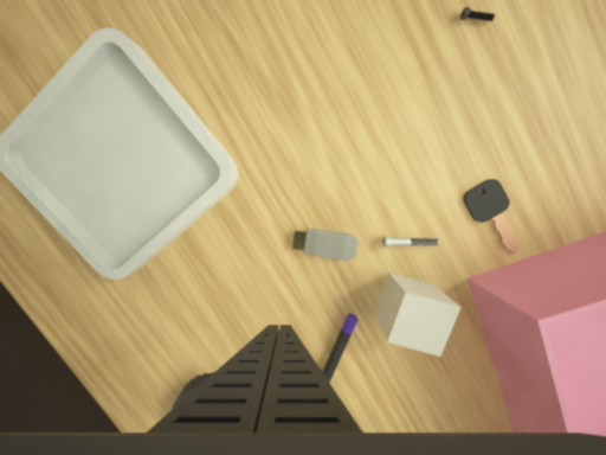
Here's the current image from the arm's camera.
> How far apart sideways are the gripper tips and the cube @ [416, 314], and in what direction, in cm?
right by 8.0
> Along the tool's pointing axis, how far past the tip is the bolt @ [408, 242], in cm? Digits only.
7.2
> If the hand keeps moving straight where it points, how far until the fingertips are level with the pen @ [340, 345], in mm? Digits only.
71
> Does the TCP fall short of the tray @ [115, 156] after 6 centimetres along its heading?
Yes
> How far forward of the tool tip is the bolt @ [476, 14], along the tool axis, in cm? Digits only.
7.7
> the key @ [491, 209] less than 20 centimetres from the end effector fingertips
Yes
